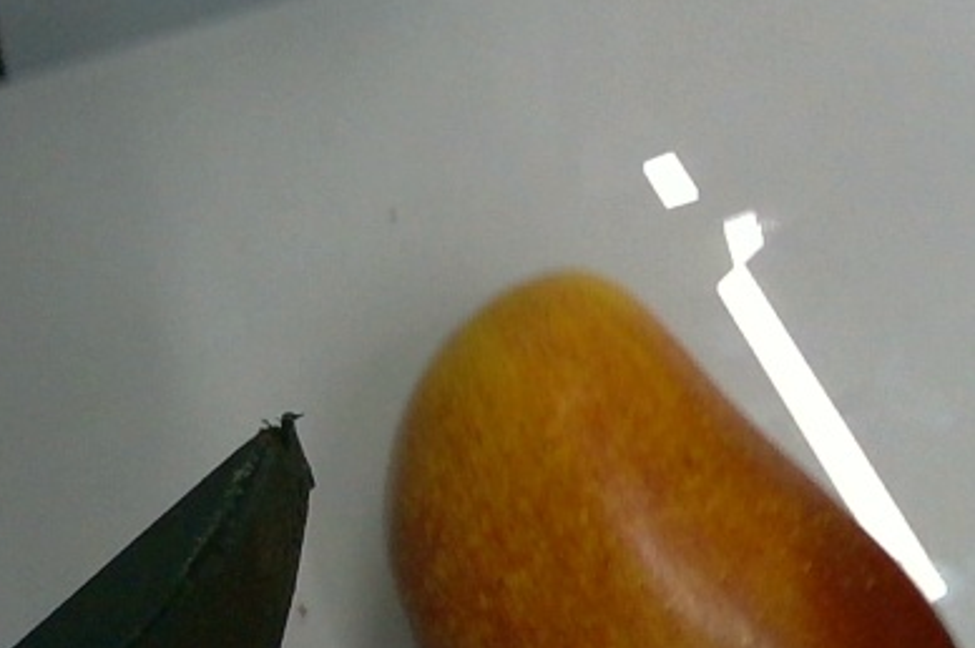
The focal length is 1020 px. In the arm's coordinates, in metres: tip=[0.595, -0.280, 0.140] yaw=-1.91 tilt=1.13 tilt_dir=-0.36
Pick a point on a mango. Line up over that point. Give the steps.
Mango: at (662, 631)
Spot straight below the gripper: (700, 545)
Error right in the picture: about -0.005 m
Error up in the picture: about -0.009 m
Picture right, in the arm's axes = (cos(yaw), sin(yaw)) = (cos(-1.91), sin(-1.91)) = (-0.333, -0.943)
Picture up, in the arm's axes = (-sin(yaw), cos(yaw)) = (0.943, -0.333)
Move = error right * picture right + error up * picture up = -0.005 * (-0.333, -0.943) + (-0.009) * (0.943, -0.333) = (-0.007, 0.008) m
Goal = tip + move = (0.595, -0.280) + (-0.007, 0.008) = (0.588, -0.272) m
Length of the move = sqrt((-0.007)^2 + 0.008^2) = 0.011 m
Already lined up (within 0.02 m)? 0.011 < 0.02, so yes
